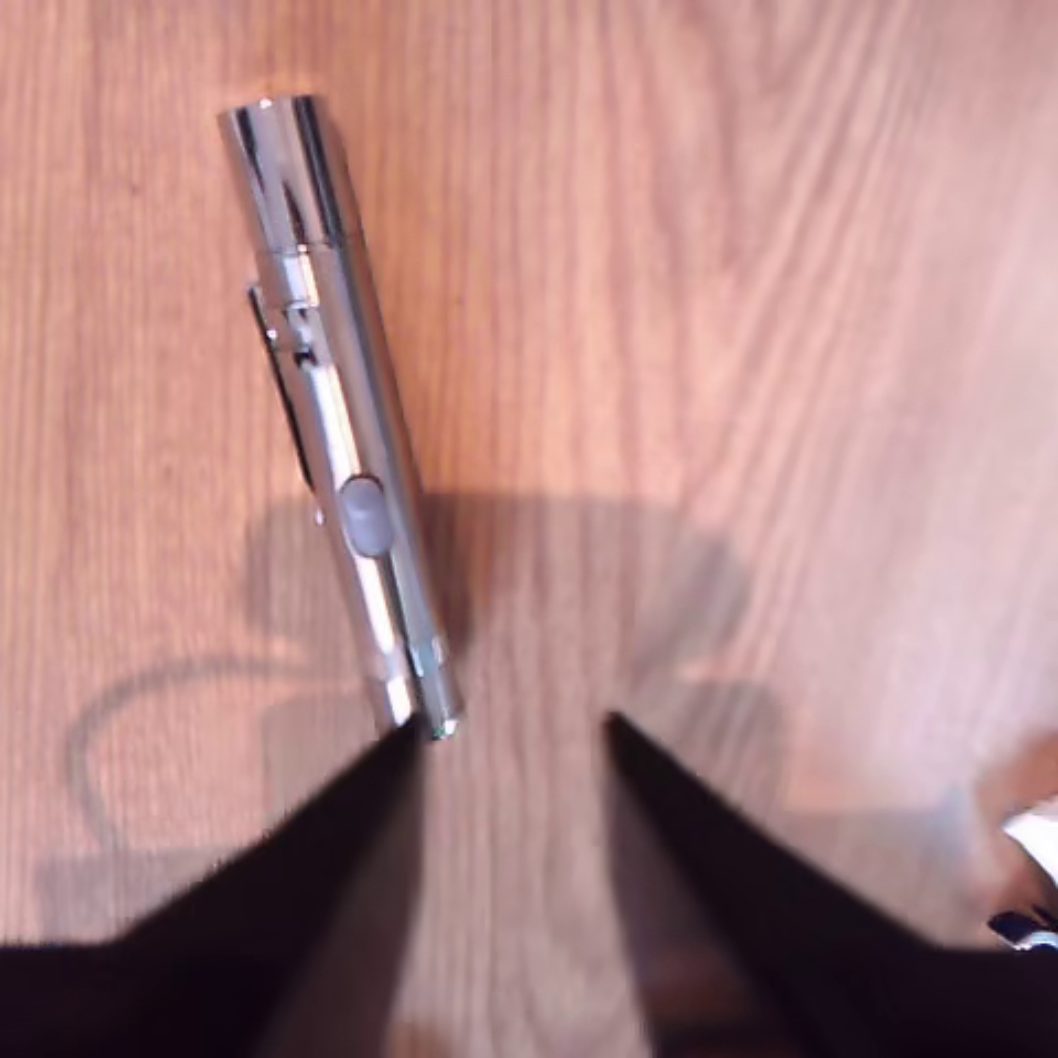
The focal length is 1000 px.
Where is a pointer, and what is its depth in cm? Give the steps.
Location: (336, 406)
Edge pixels: (292, 432), (401, 408)
Size in pixels = √((401 − 292)² + (432 − 408)²) = 112 px
Physical size ≈ 1.9 cm
Depth = focal length × physical size / size in pixels = 1000 × 1.9 / 112 = 17.0 cm
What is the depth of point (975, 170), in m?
0.19
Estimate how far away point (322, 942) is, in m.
0.08
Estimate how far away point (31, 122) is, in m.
0.16
